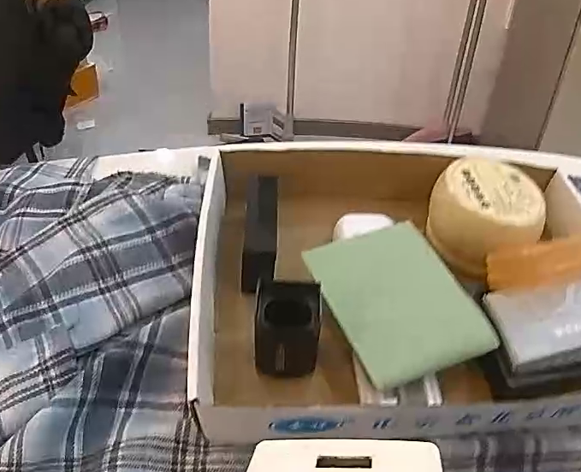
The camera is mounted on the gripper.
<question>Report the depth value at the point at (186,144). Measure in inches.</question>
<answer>Approx. 71.3 in</answer>
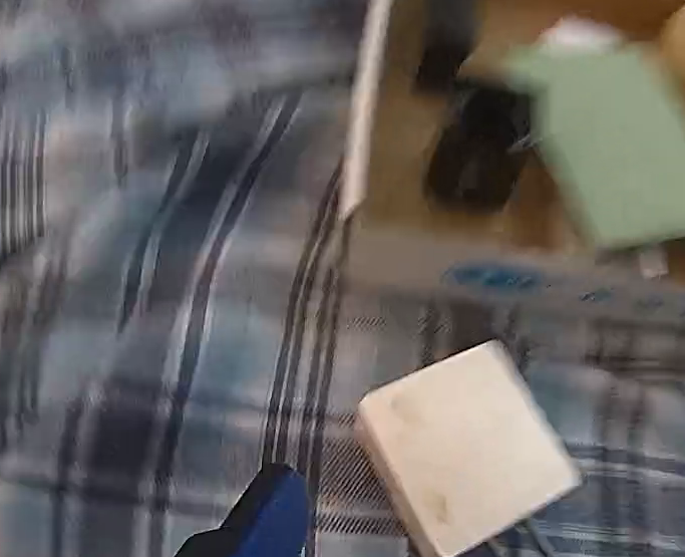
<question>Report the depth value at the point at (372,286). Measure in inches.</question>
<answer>Approx. 7.5 in</answer>
